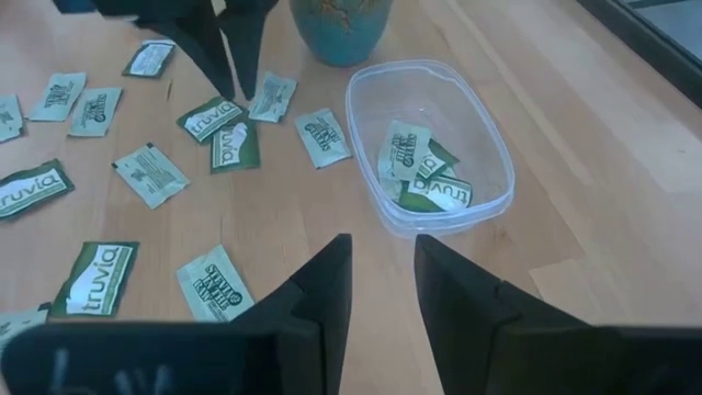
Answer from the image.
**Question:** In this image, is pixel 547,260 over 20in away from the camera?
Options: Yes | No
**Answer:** No

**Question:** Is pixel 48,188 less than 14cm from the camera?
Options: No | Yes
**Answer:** No

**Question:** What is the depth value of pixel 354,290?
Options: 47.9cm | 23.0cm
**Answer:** 23.0cm

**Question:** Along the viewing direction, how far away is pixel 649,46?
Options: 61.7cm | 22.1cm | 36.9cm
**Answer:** 36.9cm

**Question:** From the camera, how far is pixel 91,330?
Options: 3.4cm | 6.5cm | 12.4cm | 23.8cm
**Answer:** 3.4cm

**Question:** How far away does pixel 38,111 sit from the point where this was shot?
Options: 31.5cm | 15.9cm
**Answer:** 31.5cm

